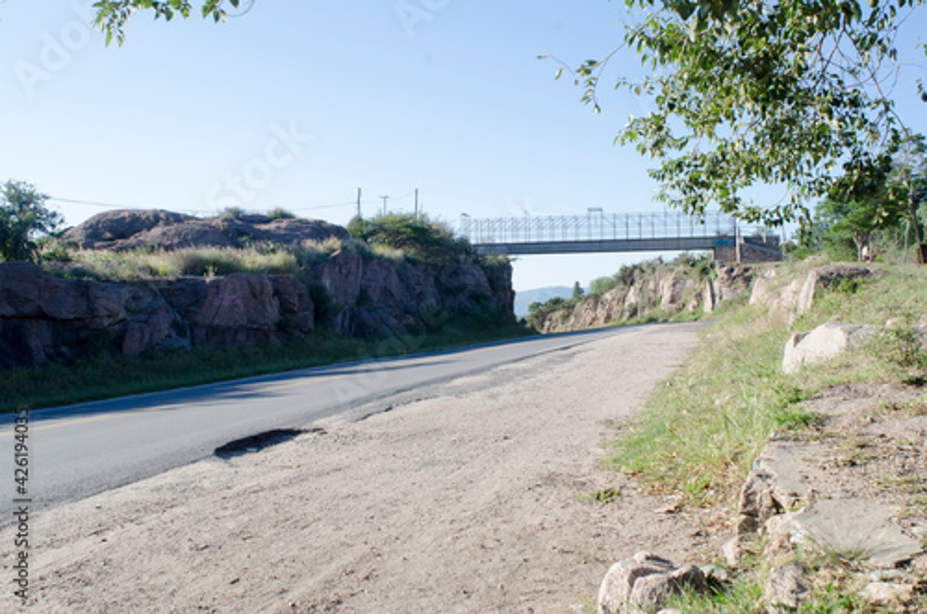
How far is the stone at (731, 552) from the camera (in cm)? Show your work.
Edge pixels: (730, 538), (734, 567)
Actual size ≈ 16.2 cm
Size in the image = √((734 − 730)² + (567 − 538)²) = 29 px
Focal length ≈ 700 px
Distance from the camera = focal length × actual size ÷ size in the image = 700 × 16.2 ÷ 29 = 391.0 cm
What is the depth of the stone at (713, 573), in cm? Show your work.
Edge pixels: (700, 569), (728, 575)
Actual size ≈ 14.5 cm
Size in the image = √((728 − 700)² + (575 − 569)²) = 29 px
Distance from the camera = focal length × actual size ÷ size in the image = 700 × 14.5 ÷ 29 = 350.0 cm
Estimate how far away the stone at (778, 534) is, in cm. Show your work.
Edge pixels: (777, 514), (777, 554)
Actual size ≈ 19.4 cm
Size in the image = 554 − 514 = 40 px
Distance from the camera = focal length × actual size ÷ size in the image = 700 × 19.4 ÷ 40 = 339.5 cm
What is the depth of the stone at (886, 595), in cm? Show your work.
Edge pixels: (859, 593), (914, 593)
Actual size ≈ 21.4 cm
Size in the image = 914 − 859 = 55 px
Distance from the camera = focal length × actual size ÷ size in the image = 700 × 21.4 ÷ 55 = 272.4 cm
